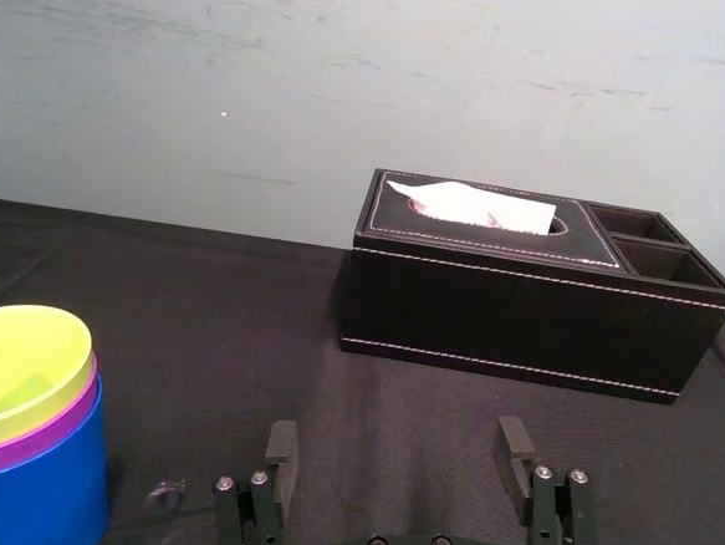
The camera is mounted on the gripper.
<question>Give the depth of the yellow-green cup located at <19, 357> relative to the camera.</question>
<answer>19.9 cm</answer>
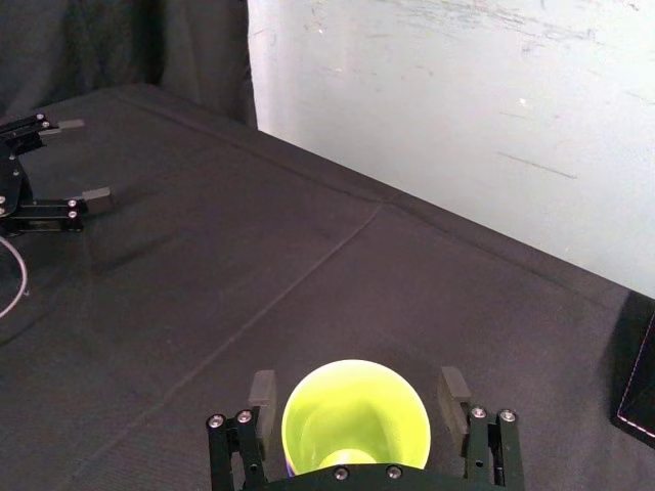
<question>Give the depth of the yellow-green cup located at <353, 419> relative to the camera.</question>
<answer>22.6 cm</answer>
